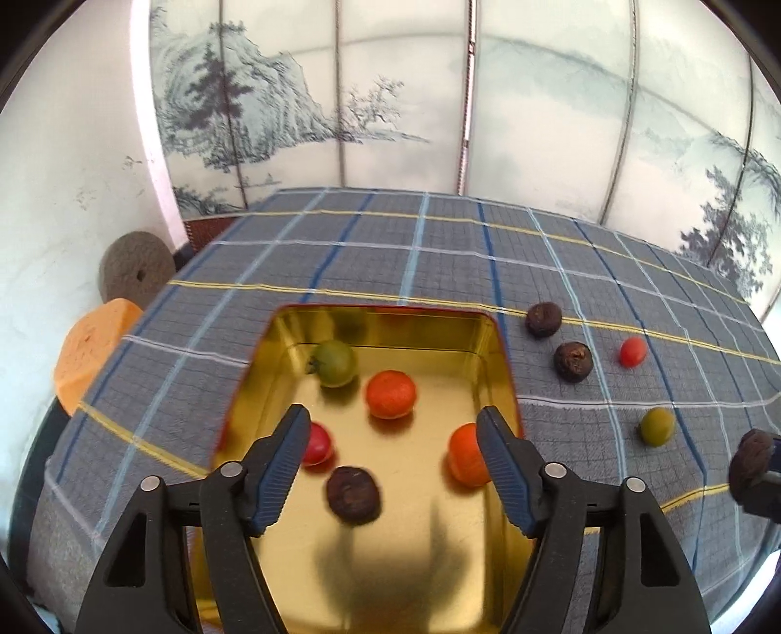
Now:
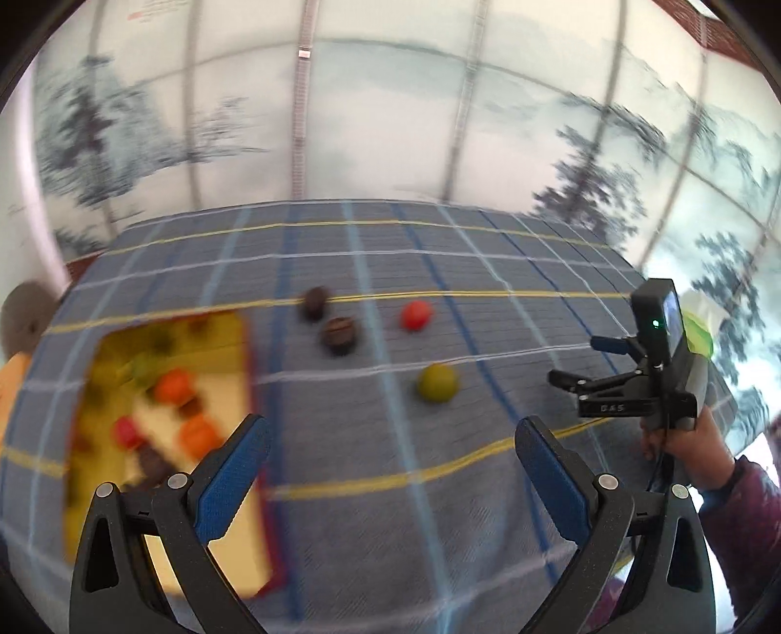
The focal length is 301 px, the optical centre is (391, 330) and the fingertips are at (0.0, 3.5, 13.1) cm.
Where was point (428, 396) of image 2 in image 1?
[647, 438]
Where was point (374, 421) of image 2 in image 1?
[606, 459]
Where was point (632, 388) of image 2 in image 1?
out of view
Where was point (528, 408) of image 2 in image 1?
[708, 462]
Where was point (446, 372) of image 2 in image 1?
[667, 417]
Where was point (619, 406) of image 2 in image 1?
out of view
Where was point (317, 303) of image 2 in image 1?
[556, 321]
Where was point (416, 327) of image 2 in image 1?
[633, 364]
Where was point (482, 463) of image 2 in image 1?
[678, 509]
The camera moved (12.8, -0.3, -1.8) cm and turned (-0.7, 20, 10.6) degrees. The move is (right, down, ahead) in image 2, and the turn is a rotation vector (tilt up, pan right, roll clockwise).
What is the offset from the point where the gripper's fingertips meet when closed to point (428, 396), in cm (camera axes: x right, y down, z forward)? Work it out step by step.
Same point in image 1: (647, 438)
Lens distortion: too large to triangulate
Depth by eye ≈ 25.4 cm
Right of the camera = (x - centre x) × depth / focal length = (428 - 391) × 25.4 / 301 = 3.1 cm
Down from the camera = (y - centre y) × depth / focal length = (396 - 330) × 25.4 / 301 = 5.6 cm
From the fingertips = (right, down, depth) - fingertips = (3.1, 5.6, 25.4) - (0.0, 3.5, 13.1) = (3.1, 2.1, 12.3) cm
Would closing now pinch that exact spot? no
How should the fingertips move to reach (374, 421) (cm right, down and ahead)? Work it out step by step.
Same point in image 1: (606, 459)
Lens distortion: too large to triangulate
Depth by eye ≈ 24.7 cm
Right of the camera ≈ -1.4 cm
Down from the camera ≈ 7.7 cm
From the fingertips = (right, down, depth) - fingertips = (-1.4, 7.7, 24.7) - (0.0, 3.5, 13.1) = (-1.4, 4.2, 11.6) cm
Would closing now pinch that exact spot? no
